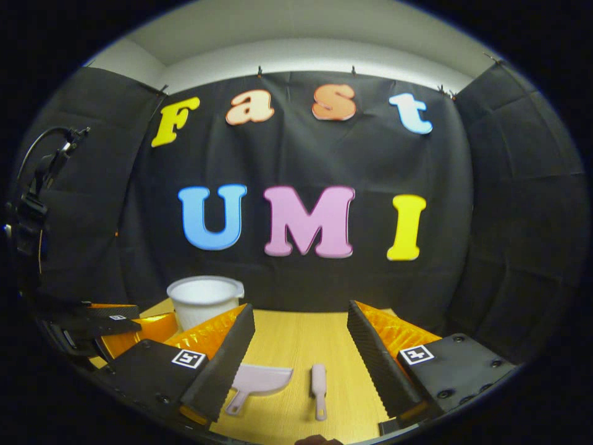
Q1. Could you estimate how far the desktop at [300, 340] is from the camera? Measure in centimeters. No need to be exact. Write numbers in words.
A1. Fifty centimetres

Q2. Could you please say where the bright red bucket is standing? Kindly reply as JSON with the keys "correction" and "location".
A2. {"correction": "The bucket is white, not bright red.", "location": "on the left side of the table, behind the left gripper finger"}

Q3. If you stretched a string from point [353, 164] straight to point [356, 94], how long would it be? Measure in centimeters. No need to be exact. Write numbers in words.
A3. Thirty-two centimetres

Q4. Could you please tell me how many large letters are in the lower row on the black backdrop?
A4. There are three large letters in the lower row.

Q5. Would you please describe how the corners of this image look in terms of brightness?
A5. The corners are dark, as the wide-angle lens shows a rounded view with black around it.

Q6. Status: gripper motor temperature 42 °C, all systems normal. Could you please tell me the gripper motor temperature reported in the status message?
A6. 42 °C

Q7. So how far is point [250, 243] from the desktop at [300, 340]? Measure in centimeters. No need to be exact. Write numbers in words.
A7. Thirty-eight centimetres

